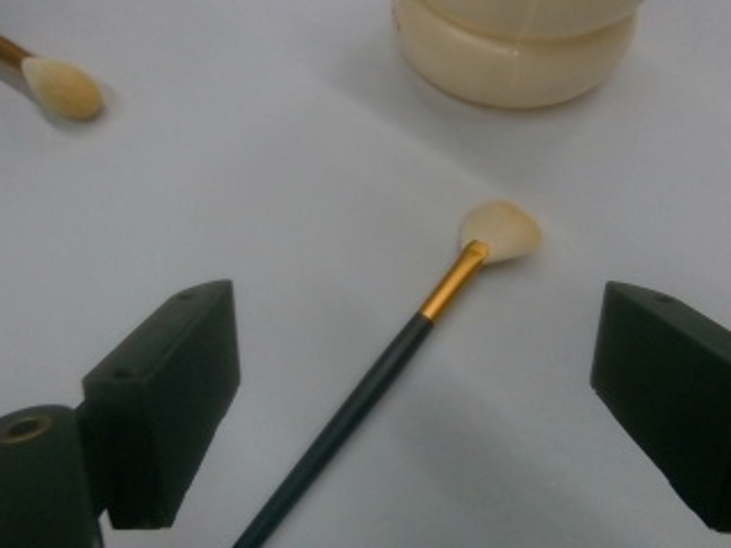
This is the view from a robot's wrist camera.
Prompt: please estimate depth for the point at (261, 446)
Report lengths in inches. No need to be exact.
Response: Estimated at 6 inches.

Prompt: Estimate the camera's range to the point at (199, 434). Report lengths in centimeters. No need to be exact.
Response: I'd say 8 centimeters.

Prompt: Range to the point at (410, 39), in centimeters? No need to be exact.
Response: Depth: 21 centimeters.

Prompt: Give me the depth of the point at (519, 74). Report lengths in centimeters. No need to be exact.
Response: 19 centimeters or so.

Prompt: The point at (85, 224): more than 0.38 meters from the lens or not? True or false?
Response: False

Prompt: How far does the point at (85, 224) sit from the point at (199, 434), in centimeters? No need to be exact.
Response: About 14 centimeters, straight-line.

